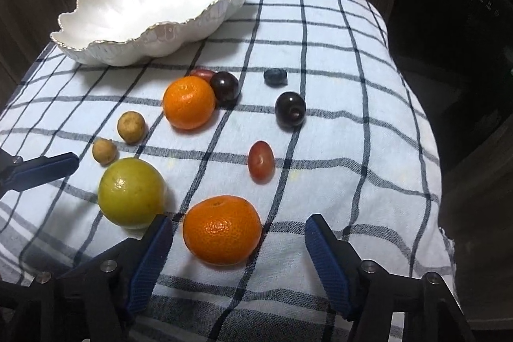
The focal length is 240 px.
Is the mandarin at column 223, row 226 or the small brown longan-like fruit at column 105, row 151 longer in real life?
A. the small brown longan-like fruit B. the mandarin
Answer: B.
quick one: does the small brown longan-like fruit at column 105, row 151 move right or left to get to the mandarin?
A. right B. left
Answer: A.
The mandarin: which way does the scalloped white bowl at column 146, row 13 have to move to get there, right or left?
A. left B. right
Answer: B.
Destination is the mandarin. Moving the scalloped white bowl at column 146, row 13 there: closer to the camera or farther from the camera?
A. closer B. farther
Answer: A.
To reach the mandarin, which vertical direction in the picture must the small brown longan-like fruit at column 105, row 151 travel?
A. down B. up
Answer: A.
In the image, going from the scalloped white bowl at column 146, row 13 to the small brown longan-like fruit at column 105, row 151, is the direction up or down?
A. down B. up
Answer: A.
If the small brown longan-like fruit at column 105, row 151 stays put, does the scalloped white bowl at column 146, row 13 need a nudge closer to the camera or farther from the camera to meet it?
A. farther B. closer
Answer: B.
